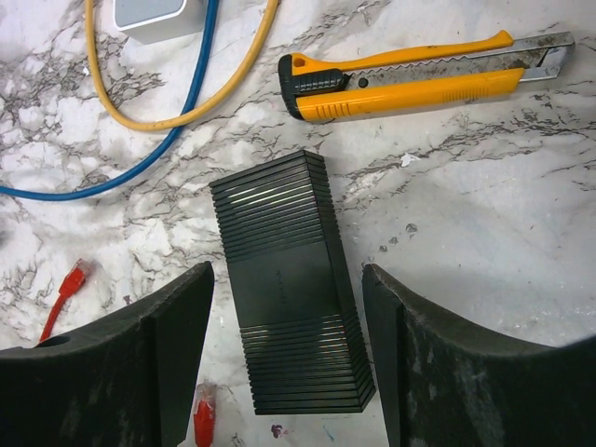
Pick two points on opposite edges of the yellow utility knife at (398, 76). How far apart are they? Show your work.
True span ≈ 13.9 cm
Endpoints: (281, 89), (566, 59)
Span in pixels = √((566 − 281)² + (89 − 59)²) = 287 px
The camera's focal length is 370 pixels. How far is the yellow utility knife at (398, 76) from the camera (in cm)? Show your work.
Distance = focal length × true span ÷ span in pixels = 370 × 13.9 ÷ 287 = 17.9 cm
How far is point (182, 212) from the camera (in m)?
0.265
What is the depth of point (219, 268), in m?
0.251
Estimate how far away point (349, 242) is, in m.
0.213
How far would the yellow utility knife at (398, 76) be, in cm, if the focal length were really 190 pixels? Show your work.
Distance = focal length × true span ÷ span in pixels = 190 × 13.9 ÷ 287 = 9.2 cm
